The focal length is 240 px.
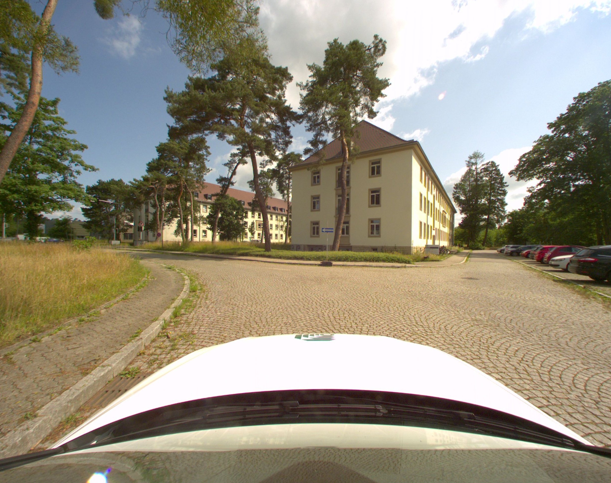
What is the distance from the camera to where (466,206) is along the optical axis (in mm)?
69046

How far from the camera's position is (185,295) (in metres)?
6.58

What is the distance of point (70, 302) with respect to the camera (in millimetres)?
4725

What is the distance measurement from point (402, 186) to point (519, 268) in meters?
14.1

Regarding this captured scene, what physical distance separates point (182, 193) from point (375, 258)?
127 ft

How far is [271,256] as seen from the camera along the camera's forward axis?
66.1ft

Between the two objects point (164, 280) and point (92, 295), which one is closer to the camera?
point (92, 295)

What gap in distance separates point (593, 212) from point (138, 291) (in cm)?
5238

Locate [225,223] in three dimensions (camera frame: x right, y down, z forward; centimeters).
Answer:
(-1820, -396, 5602)

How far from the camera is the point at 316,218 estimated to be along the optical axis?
109 ft

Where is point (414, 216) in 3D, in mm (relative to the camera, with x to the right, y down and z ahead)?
(12164, -2693, 26751)

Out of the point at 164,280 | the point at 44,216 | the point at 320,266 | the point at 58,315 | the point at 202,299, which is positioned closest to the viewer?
the point at 58,315

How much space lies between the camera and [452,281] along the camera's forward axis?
966 cm

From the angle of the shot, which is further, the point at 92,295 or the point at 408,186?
the point at 408,186

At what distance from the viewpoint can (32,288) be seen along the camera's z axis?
14.7 feet

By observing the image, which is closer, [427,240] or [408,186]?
[408,186]

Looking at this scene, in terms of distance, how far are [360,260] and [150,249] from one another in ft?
93.4

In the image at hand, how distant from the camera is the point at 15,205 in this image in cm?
1973

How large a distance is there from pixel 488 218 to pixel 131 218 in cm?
10026

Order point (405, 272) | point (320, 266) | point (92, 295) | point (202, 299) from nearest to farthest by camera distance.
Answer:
1. point (92, 295)
2. point (202, 299)
3. point (405, 272)
4. point (320, 266)

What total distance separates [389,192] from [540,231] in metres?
27.2

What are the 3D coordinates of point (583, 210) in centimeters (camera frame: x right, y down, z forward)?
(3969, -432, 3361)

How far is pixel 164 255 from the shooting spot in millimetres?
24184
